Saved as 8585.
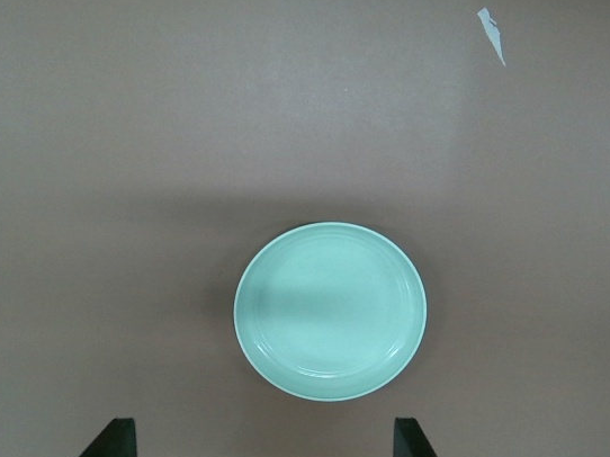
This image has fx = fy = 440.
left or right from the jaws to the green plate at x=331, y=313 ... right
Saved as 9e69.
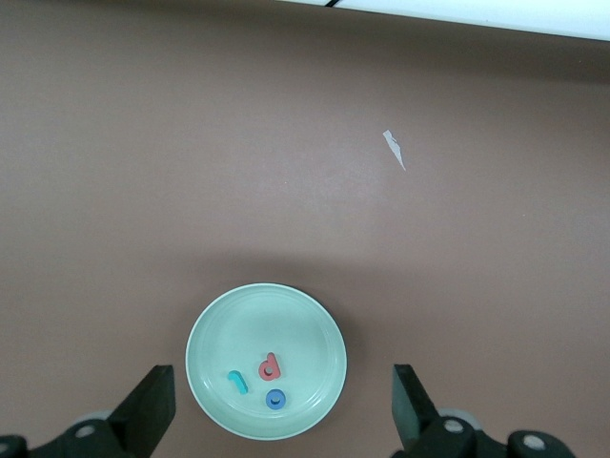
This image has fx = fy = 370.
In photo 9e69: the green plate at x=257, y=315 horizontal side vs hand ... left
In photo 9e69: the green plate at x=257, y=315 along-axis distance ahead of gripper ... 11.8 inches
